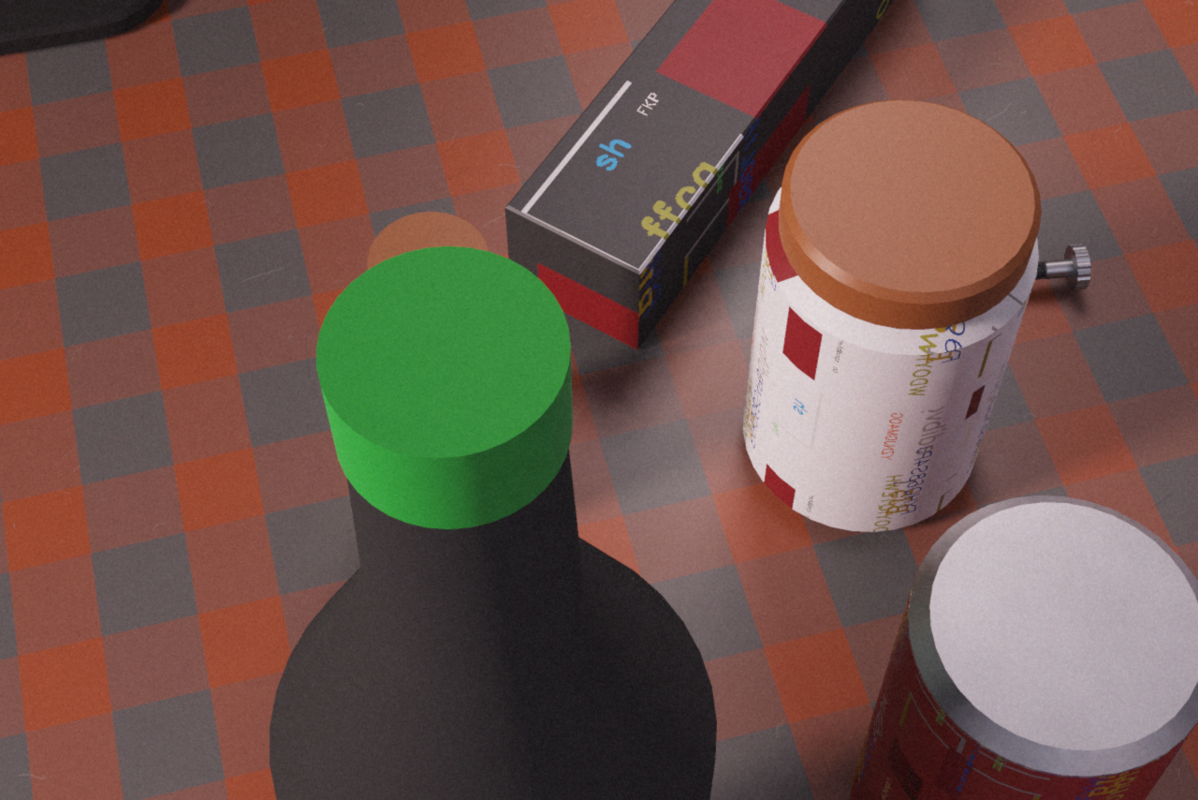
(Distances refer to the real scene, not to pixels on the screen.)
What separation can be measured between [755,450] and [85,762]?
0.21 m

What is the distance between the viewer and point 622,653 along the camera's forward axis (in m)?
0.28

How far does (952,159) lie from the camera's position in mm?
470

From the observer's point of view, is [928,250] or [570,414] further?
[928,250]

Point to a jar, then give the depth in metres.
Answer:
(887,311), 0.454 metres

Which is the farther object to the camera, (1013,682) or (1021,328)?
(1021,328)

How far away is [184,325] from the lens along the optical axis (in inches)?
23.14

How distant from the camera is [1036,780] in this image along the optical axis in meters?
0.39

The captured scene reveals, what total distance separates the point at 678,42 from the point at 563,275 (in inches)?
3.42

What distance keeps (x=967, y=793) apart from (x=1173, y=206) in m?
0.27

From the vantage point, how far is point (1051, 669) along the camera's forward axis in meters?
0.39

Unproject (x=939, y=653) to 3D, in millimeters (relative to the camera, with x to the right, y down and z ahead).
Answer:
(72, 53, 394)

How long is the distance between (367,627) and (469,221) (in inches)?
13.71

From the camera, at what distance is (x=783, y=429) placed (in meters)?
0.52

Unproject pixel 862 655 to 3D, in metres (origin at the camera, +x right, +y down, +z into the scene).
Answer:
(0.074, 0.072, 0.527)

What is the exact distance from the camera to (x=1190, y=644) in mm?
395

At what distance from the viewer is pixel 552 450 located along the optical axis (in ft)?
0.74

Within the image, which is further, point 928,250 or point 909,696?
point 928,250
